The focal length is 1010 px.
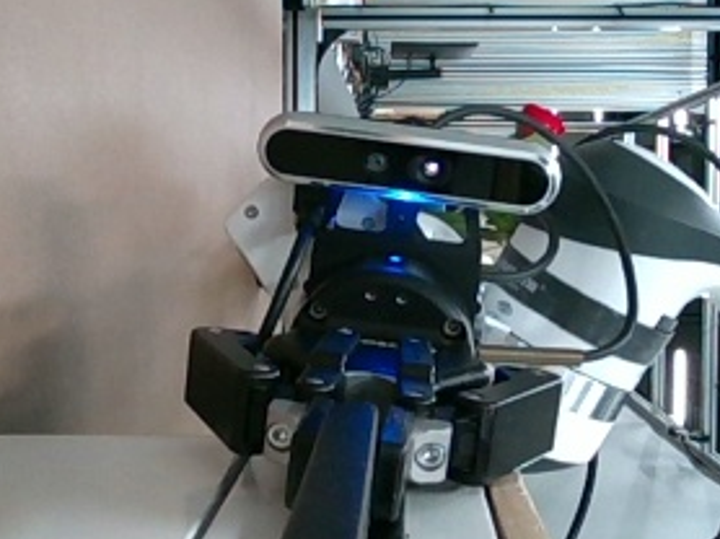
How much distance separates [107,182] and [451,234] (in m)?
0.294

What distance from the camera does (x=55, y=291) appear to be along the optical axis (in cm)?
50.6

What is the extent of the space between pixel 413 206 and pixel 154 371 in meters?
0.392

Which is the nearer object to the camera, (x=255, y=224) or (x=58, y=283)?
(x=255, y=224)

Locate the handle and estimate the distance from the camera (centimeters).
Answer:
(325, 509), 16.9 centimeters

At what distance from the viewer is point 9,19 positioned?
0.443 metres

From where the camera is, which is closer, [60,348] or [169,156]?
[60,348]

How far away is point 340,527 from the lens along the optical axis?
16.1cm

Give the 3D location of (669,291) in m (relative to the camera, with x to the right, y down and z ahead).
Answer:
(0.173, 0.012, 0.558)

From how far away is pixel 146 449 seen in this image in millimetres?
375

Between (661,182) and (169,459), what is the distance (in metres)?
0.330

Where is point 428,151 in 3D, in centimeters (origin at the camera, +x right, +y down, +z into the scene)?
(2.4, -4.1, 34.5)

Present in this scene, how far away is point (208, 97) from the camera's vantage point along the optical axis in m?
0.903

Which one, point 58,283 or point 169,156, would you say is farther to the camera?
point 169,156

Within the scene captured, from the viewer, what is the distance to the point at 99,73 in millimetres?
575

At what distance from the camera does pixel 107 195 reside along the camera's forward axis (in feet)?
1.943

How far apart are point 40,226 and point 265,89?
0.817 meters

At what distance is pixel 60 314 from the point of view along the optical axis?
0.515 m
